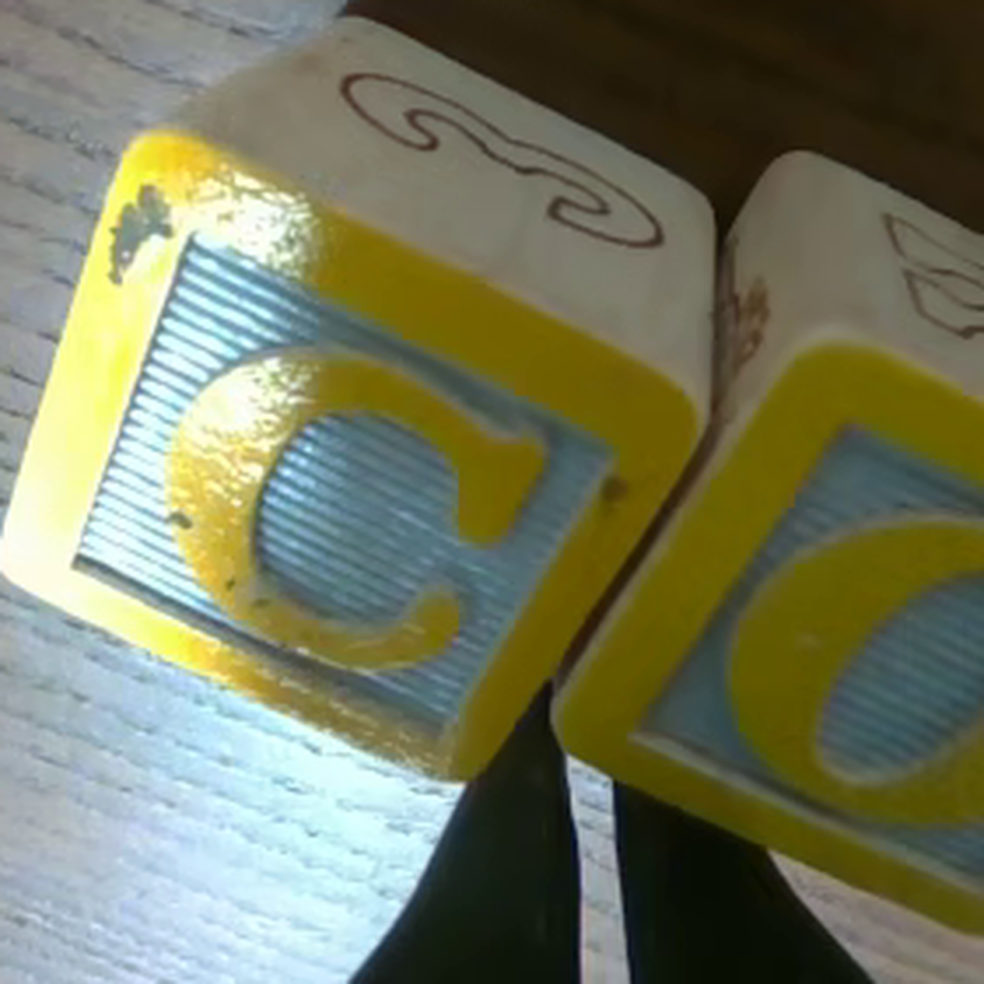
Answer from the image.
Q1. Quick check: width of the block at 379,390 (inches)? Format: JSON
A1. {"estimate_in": 1.2}

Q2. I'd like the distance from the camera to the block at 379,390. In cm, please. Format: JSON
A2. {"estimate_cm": 5.4}

